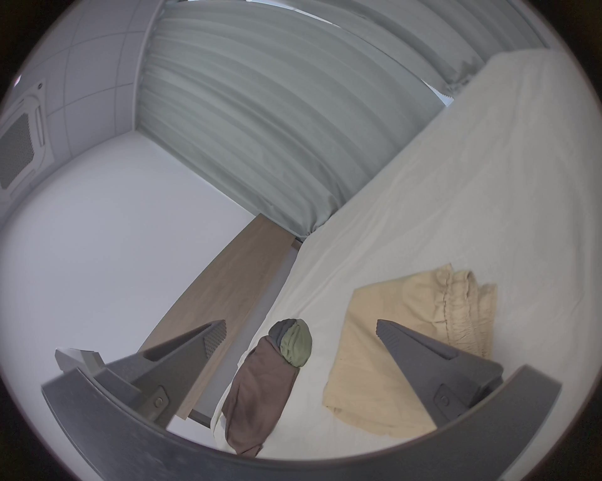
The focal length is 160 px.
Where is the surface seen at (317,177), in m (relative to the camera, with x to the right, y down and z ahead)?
(0.121, -0.441, 1.071)

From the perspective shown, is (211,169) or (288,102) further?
(211,169)

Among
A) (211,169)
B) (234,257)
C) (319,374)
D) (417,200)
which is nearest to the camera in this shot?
(319,374)

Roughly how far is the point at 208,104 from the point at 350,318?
158.8 centimetres

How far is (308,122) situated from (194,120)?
1.004m

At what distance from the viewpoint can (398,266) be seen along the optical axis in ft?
1.063

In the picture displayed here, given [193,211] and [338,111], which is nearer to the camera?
[338,111]

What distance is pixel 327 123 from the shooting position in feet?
2.729

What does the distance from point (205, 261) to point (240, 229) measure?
0.406 meters

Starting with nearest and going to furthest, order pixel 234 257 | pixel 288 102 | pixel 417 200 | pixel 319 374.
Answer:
pixel 319 374, pixel 417 200, pixel 288 102, pixel 234 257

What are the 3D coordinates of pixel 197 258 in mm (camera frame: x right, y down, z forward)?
(-705, 117, 1004)

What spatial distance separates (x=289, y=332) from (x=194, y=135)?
1638 millimetres

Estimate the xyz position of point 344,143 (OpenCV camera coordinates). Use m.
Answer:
(0.268, -0.596, 0.881)

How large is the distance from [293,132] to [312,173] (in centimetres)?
30.5

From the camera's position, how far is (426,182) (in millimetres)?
394

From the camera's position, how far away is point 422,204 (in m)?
0.365

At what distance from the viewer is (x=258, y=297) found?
3.337ft

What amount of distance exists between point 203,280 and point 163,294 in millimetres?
266

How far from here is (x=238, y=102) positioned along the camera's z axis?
88.4cm

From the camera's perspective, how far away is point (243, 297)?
38.06 inches

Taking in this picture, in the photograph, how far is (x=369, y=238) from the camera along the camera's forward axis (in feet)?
1.678

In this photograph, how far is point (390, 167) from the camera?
761mm

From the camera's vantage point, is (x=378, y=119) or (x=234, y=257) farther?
(x=234, y=257)
